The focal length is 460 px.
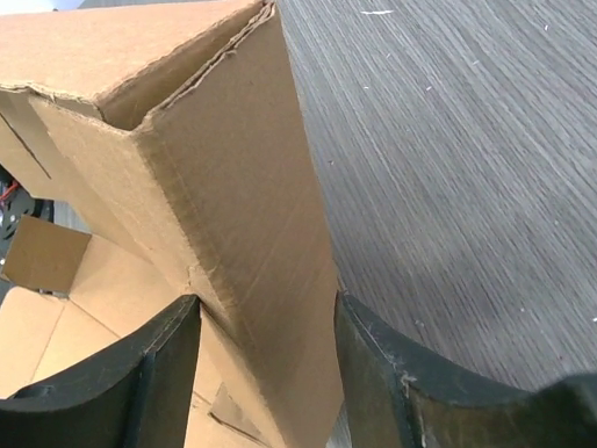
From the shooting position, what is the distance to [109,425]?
0.216ft

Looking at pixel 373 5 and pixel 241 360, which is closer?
pixel 241 360

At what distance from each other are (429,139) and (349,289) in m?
0.096

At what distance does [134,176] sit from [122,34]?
4.3 centimetres

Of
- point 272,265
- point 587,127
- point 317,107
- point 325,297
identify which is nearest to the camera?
point 272,265

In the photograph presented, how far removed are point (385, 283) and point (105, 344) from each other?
231mm

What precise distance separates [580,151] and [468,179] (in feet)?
0.162

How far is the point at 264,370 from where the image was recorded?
141 mm

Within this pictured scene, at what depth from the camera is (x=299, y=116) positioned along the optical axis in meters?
0.126

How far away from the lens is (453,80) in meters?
0.271

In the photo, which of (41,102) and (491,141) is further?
(491,141)

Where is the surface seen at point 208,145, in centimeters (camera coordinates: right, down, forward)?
(-2.0, -1.7, 9.9)

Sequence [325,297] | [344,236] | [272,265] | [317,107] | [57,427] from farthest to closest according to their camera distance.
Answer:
[317,107], [344,236], [325,297], [272,265], [57,427]

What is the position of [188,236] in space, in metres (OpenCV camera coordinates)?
(-0.025, 0.003, 0.103)

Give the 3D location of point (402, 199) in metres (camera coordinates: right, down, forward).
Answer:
(0.058, -0.014, 0.260)

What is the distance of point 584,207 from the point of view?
0.210 metres

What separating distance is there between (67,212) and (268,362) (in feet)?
1.311

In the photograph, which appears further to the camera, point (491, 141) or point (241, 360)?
point (491, 141)

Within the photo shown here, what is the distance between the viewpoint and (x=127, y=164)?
96 millimetres

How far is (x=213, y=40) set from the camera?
0.329ft

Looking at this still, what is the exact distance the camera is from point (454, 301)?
224 millimetres

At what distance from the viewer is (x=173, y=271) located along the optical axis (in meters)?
0.139

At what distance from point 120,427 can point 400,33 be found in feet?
0.979
